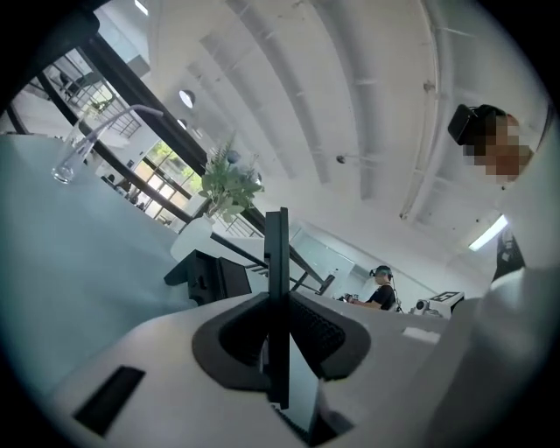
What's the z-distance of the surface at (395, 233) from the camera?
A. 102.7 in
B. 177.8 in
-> A.
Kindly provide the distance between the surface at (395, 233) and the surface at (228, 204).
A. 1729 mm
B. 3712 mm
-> B.
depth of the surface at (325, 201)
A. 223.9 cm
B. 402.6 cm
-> B.
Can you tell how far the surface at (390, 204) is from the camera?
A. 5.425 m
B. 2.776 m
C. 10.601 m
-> B.
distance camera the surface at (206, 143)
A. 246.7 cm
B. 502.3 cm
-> B.
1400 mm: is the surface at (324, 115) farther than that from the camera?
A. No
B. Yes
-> B.
